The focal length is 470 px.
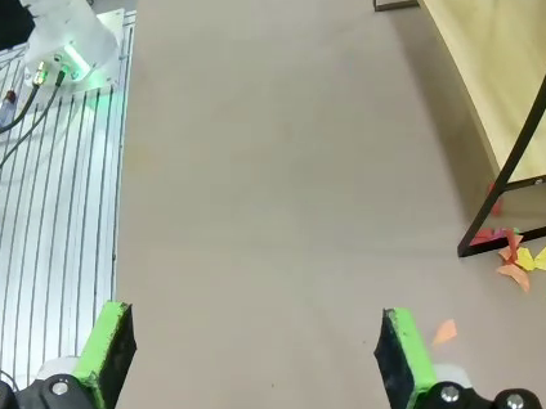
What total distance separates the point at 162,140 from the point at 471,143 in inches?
15.91

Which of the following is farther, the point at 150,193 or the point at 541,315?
the point at 150,193

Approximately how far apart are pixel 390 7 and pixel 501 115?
14.44 inches

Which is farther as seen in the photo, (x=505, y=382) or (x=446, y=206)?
(x=446, y=206)

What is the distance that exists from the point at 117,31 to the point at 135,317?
2.244 feet

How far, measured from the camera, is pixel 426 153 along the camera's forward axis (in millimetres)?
546

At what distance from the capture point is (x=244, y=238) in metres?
0.533

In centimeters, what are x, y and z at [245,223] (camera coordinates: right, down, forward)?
(-3.2, 2.2, 54.1)

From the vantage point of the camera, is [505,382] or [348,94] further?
[348,94]

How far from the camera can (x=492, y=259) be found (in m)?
0.478

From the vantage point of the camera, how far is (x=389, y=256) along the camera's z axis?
499 mm

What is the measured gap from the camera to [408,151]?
0.551m

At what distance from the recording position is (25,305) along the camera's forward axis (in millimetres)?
686

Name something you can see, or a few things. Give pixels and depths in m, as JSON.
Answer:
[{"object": "shelf", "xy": [514, 49], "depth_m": 0.398}]

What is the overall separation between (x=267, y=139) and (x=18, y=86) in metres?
0.664

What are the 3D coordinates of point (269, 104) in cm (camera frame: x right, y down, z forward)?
(-0.3, -13.3, 61.1)

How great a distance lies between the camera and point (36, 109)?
86.8cm

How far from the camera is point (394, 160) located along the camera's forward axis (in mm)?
548
